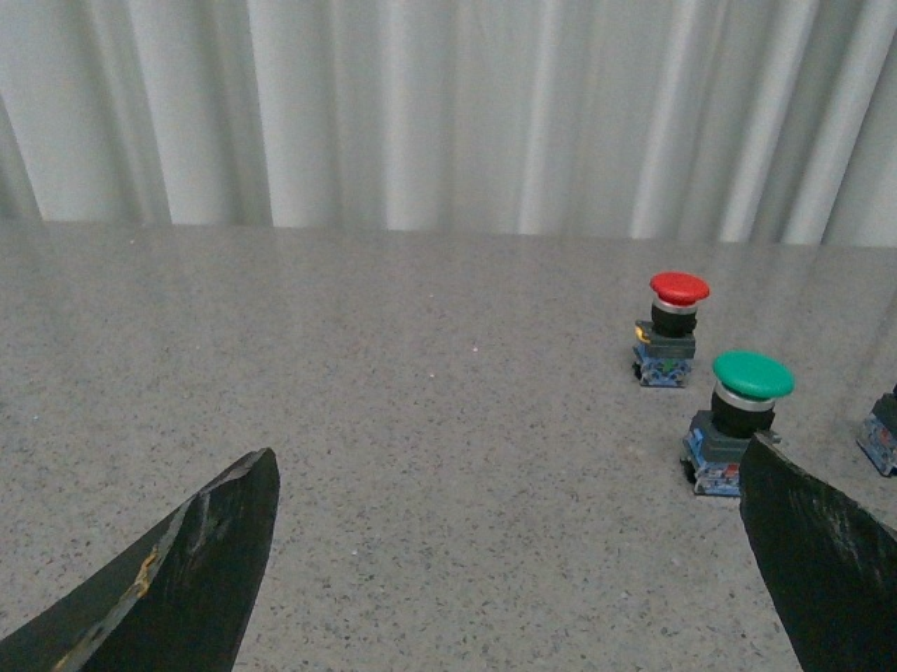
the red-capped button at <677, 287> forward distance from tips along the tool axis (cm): 26.2
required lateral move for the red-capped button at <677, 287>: right
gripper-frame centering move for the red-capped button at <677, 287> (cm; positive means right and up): (14.4, -8.3)
